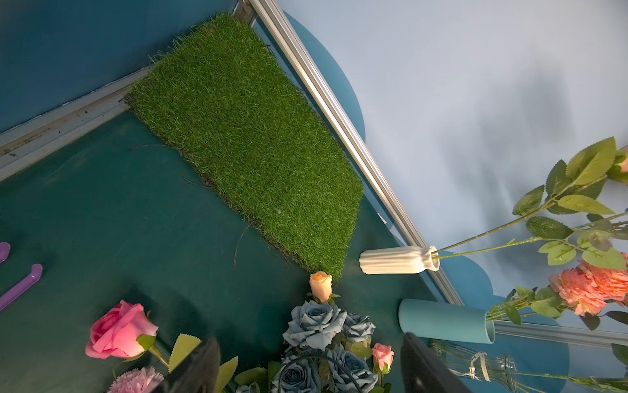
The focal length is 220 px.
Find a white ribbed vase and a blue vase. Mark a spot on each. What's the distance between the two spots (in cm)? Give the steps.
White ribbed vase: at (409, 259), depth ≈ 47.6 cm
Blue vase: at (432, 320), depth ≈ 57.0 cm
Gap across the image ≈ 19.5 cm
Depth gap = 57.0 - 47.6 = 9.4 cm
Distance = √(gap across the image² + depth gap²) = √(19.5² + 9.4²) = 21.6 cm
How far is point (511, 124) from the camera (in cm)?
40.5
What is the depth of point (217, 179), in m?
0.354
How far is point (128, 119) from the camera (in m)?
0.298
